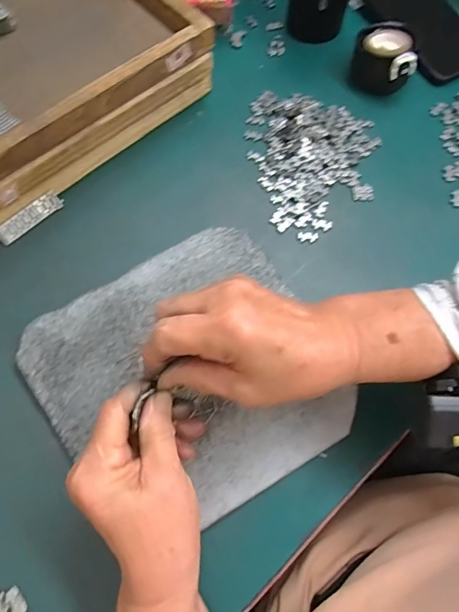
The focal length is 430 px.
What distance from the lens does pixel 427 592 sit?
0.749ft

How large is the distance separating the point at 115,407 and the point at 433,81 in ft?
1.55

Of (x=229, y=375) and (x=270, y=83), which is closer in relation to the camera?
(x=229, y=375)

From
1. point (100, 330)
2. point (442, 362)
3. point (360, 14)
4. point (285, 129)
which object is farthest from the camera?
point (360, 14)

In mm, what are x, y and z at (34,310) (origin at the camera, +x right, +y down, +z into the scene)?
(-170, 4, 377)

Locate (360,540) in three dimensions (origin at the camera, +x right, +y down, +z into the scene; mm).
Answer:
(102, 183, 336)

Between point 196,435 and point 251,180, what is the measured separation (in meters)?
0.25

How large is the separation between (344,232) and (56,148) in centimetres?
26.6

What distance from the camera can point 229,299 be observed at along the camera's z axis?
0.24 meters

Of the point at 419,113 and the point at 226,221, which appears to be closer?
the point at 226,221

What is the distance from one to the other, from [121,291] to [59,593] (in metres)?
0.22

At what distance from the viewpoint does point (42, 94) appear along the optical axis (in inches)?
14.24

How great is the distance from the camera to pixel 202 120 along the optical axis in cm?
45.6

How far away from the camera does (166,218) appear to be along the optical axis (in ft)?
1.35

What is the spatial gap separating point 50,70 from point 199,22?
14.0cm

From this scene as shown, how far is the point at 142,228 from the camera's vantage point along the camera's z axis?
1.340ft

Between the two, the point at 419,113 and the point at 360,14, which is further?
the point at 360,14

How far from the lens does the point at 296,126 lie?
17.24 inches

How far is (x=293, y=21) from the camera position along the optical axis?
48.5 cm

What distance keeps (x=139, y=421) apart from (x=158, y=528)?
64 mm

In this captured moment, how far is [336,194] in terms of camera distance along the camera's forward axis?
0.41m

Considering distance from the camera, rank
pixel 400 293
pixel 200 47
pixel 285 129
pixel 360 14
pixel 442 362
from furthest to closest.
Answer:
pixel 360 14, pixel 285 129, pixel 200 47, pixel 400 293, pixel 442 362

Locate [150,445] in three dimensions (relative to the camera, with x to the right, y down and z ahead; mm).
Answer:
(-48, 85, 263)
